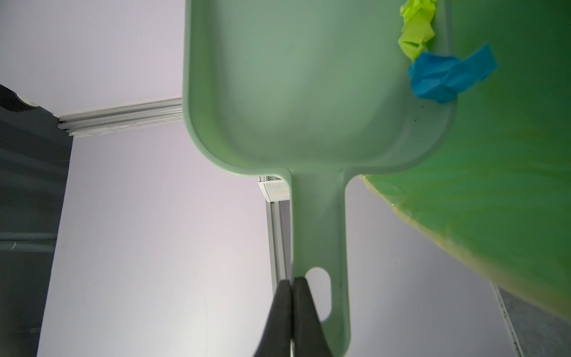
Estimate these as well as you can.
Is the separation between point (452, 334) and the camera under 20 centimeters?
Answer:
no
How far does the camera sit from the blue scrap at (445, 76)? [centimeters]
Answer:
around 9.3 centimeters
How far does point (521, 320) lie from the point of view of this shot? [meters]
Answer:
around 0.310 meters
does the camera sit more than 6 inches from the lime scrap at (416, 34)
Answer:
no
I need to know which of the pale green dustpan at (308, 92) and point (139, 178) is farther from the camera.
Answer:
point (139, 178)
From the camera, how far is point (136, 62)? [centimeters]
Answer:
around 43.7 centimeters
